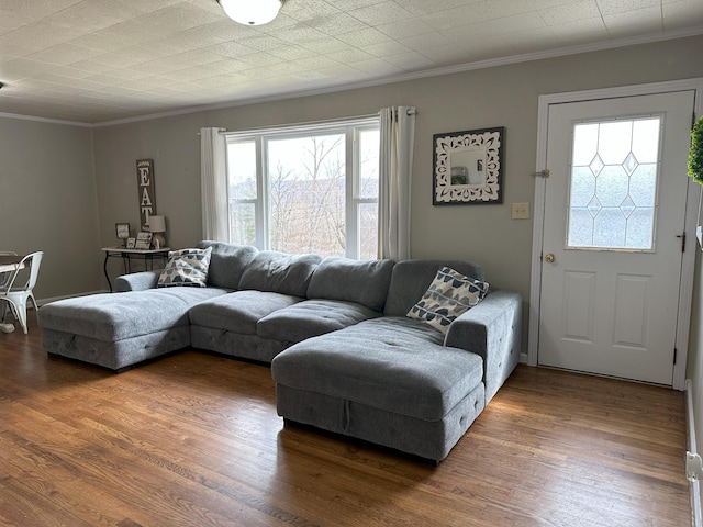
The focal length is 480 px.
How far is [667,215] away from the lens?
10.3ft

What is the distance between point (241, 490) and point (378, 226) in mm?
2606

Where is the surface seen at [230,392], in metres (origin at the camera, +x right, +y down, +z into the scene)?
(-0.83, 0.88, 3.26)

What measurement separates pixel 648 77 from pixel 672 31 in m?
0.28

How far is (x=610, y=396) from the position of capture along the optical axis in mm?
3113

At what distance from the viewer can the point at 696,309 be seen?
112 inches

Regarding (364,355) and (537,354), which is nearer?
(364,355)

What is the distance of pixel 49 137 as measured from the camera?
600cm

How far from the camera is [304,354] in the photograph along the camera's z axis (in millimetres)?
2635

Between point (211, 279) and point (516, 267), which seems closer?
point (516, 267)

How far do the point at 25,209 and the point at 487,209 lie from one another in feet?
17.9

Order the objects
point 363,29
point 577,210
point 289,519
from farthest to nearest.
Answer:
point 577,210 > point 363,29 > point 289,519

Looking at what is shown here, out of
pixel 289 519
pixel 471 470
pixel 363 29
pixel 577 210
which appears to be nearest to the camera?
pixel 289 519

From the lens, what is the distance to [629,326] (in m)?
3.31

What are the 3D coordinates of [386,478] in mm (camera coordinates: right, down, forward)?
(161, 1000, 2221)

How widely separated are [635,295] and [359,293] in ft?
6.59

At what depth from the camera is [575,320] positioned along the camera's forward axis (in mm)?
3506

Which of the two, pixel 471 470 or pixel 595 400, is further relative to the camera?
pixel 595 400

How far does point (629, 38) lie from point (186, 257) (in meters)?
4.18

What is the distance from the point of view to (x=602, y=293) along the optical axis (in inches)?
133

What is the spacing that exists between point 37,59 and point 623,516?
4.45 m

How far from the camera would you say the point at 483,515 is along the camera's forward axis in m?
1.95

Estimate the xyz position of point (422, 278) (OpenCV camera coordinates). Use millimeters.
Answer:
(552, 116, 3715)
